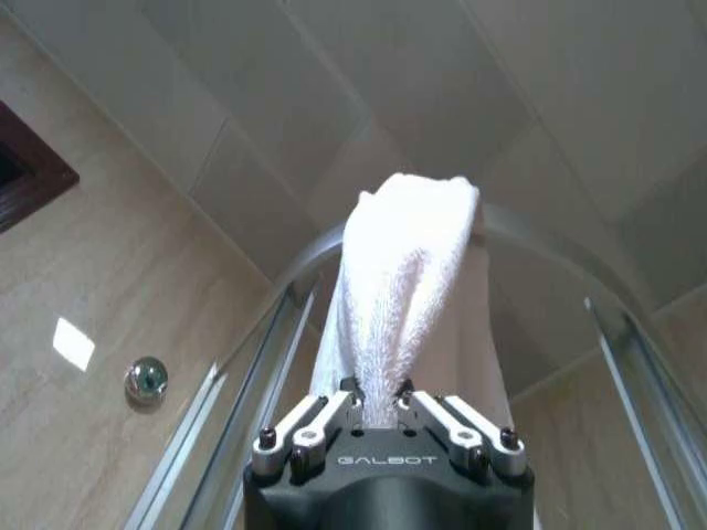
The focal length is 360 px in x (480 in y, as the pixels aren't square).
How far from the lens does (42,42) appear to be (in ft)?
3.53

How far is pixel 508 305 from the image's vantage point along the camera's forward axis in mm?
1121

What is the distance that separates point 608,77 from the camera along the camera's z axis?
2.672 ft

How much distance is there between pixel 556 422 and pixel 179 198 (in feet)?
4.36

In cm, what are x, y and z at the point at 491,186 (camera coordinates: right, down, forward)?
(37.2, -16.9, 97.4)

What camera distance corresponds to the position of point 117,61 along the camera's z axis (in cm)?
104.5

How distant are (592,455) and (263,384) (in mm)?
928

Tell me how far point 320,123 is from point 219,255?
1.602 feet

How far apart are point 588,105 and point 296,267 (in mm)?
744

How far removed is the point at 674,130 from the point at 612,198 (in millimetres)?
159

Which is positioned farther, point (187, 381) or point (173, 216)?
point (173, 216)

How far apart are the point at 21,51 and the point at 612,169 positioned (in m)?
1.62

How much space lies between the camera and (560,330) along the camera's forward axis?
1115 millimetres

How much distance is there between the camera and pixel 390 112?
94.5 cm

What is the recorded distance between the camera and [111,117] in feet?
3.69

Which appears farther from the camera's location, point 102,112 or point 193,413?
point 102,112

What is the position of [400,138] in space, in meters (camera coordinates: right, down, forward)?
(0.124, -0.264, 0.970)

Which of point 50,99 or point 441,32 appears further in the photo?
point 50,99

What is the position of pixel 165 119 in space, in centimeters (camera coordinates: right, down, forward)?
(-57.6, -34.0, 109.2)

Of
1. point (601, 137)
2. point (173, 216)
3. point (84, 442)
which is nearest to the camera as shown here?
point (84, 442)

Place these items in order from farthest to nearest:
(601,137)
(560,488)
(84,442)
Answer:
(560,488), (601,137), (84,442)

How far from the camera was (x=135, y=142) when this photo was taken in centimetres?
114.6

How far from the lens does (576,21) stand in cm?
78.3
